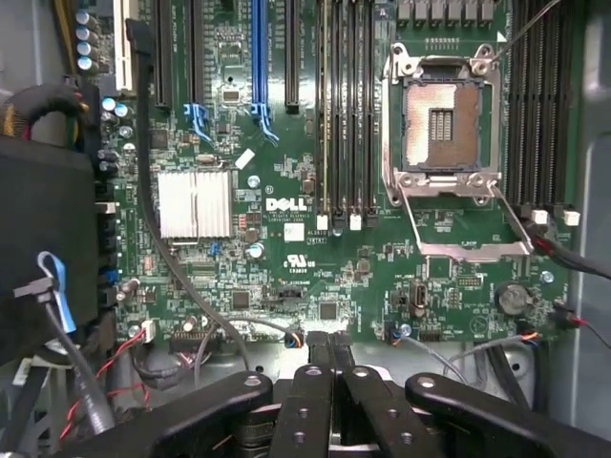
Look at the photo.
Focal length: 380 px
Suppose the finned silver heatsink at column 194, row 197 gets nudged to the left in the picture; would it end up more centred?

No.

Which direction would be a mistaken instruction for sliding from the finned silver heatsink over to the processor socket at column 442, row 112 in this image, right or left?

Left.

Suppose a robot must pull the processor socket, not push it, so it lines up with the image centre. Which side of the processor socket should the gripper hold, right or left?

Left.

